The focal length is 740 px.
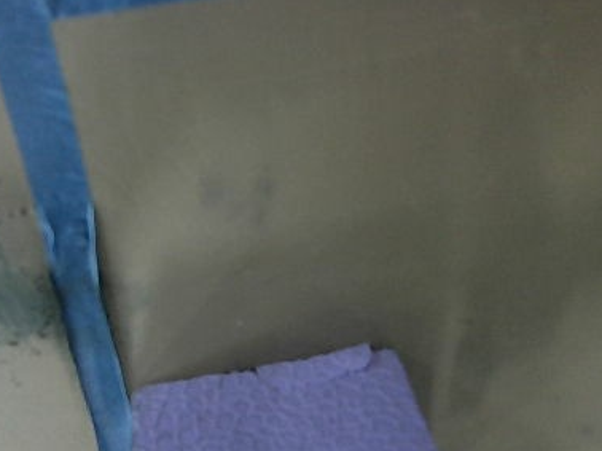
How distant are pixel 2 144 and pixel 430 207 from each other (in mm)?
78

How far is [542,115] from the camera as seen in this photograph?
13.6cm

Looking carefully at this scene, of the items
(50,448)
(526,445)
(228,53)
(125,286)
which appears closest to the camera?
(228,53)

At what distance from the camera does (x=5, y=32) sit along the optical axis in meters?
0.110

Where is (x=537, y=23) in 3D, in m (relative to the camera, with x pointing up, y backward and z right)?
(0.033, -0.126, 0.039)

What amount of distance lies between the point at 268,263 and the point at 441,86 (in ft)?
0.150

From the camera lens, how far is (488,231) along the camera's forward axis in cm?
14.9

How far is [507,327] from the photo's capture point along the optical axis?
16.5 centimetres

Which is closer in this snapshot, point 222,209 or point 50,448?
point 222,209

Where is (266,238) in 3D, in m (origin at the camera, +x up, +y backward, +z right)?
(-0.002, -0.140, -0.007)

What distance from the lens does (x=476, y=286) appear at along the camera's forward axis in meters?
0.156

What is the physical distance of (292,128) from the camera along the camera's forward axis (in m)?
0.128

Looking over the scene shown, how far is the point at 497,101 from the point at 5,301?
9.8 centimetres

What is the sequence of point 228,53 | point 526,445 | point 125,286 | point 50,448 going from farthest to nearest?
point 526,445 → point 50,448 → point 125,286 → point 228,53

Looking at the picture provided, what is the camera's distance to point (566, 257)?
0.156 metres

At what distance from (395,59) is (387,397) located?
0.218 feet

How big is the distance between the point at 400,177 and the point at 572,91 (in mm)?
33

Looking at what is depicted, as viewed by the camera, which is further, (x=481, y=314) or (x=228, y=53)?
(x=481, y=314)

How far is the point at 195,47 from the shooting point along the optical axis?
0.117 m

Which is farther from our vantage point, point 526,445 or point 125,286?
point 526,445

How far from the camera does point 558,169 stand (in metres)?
0.143

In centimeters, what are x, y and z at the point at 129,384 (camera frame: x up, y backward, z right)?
(-3.4, -15.4, -3.7)

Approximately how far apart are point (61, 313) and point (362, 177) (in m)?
0.064
